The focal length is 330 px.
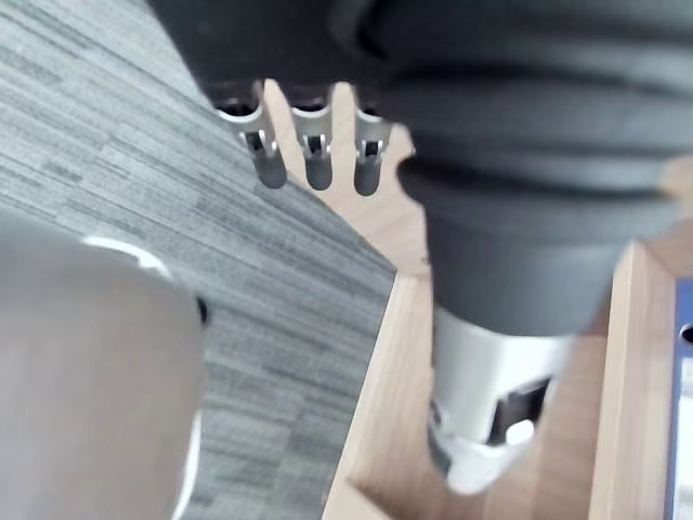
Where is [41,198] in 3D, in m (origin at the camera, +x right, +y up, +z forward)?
(-0.444, 0.098, 0.460)

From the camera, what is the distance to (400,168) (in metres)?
0.067

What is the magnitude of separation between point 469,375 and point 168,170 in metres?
0.617

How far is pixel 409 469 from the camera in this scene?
0.611 metres

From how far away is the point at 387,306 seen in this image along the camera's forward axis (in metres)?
0.734

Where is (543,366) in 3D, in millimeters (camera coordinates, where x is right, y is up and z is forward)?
(38, -20, 66)

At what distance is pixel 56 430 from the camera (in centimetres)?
11.3

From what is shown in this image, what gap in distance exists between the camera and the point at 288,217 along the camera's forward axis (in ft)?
2.144

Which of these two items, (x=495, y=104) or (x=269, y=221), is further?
(x=269, y=221)

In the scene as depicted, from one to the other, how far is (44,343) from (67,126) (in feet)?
1.805

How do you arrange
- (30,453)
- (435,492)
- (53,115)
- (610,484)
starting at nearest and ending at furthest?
(30,453), (610,484), (53,115), (435,492)

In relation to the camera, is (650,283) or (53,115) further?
(53,115)

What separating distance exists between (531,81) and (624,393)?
385 millimetres

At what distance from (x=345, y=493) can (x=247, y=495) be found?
0.167 meters

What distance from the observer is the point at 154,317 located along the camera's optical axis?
15.0 centimetres

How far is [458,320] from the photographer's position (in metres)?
0.067

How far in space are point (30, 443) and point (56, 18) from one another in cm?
70.7

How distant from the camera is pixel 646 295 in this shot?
1.131 ft

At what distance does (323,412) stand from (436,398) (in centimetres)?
58.9

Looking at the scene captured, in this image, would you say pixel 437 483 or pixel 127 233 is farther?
pixel 437 483

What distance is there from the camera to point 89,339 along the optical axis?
12.6 centimetres

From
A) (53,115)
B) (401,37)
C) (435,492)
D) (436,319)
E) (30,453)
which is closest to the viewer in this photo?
(401,37)

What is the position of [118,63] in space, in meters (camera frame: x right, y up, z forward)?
(-0.393, 0.340, 0.540)
